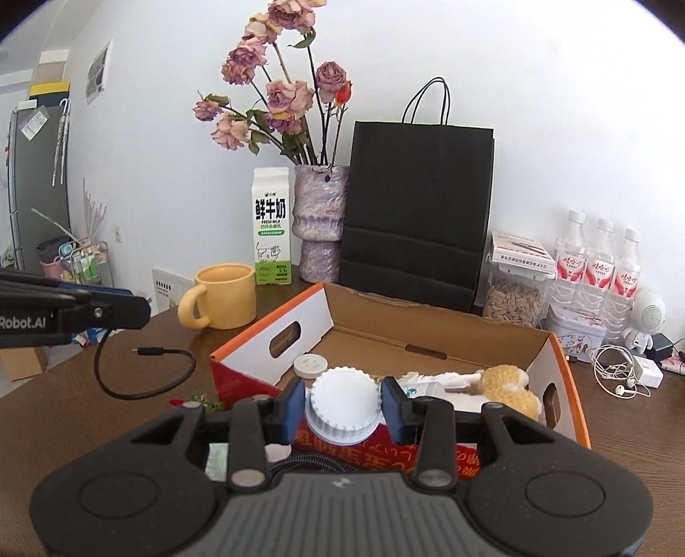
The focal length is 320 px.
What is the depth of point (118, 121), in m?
1.057
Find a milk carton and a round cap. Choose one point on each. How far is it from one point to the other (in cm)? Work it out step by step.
Milk carton: pixel (269, 186), depth: about 56.2 cm
Round cap: pixel (343, 403), depth: about 12.5 cm
Gap across the image: about 30.4 cm
Depth gap = 56.2 - 12.5 = 43.7 cm
Total distance = sqrt(gap across the image^2 + depth gap^2) = sqrt(30.4^2 + 43.7^2) = 53.2 cm
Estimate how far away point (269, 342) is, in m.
0.341
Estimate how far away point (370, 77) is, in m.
0.543
